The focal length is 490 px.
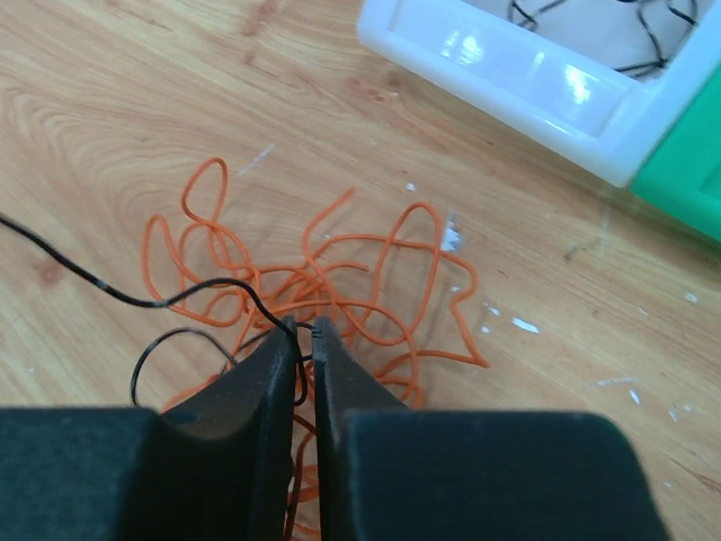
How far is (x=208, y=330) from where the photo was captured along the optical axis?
0.18 m

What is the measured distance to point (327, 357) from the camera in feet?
0.36

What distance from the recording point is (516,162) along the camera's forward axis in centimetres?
19.8

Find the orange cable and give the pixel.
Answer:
(339,302)

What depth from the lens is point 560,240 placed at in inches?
7.15

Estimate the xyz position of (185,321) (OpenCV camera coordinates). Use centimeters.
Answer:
(-6.9, 2.0, 18.6)

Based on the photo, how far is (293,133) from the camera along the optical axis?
22.0 centimetres

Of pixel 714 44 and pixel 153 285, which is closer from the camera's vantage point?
pixel 714 44

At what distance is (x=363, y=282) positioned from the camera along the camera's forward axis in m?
0.18

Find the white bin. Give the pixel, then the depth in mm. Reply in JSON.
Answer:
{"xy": [530, 83], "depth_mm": 167}

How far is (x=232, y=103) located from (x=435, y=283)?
0.446 ft

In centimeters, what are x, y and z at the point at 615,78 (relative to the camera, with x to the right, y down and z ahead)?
(7.8, -5.9, 15.4)

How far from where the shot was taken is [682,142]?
144 mm

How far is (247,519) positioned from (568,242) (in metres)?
0.16

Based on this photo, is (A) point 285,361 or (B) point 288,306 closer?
(A) point 285,361

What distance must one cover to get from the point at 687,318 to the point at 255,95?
20.0 cm

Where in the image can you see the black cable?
(149,302)

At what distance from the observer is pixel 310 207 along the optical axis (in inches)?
7.94

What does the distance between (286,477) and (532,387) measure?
0.09m

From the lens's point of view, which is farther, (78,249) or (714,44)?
(78,249)
